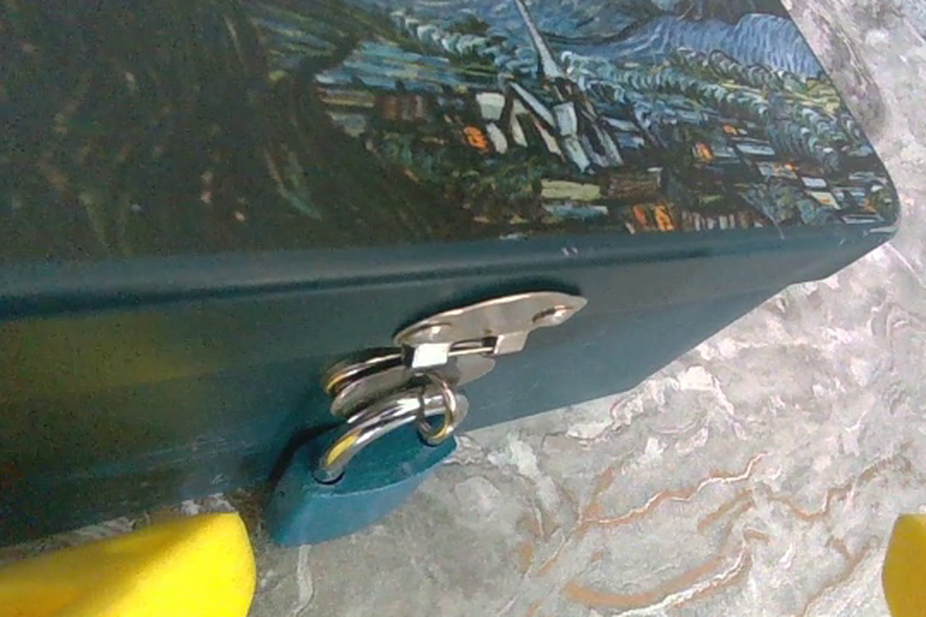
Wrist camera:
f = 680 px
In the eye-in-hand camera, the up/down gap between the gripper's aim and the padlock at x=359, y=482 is 0.8 cm up.
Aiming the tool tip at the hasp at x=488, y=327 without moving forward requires 0.8 cm to the left and 3.5 cm up.
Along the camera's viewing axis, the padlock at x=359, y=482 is 9.4 cm out.
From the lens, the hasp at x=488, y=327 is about 7.7 cm away.
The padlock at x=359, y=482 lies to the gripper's left.
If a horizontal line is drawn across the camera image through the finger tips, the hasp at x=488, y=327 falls above it.
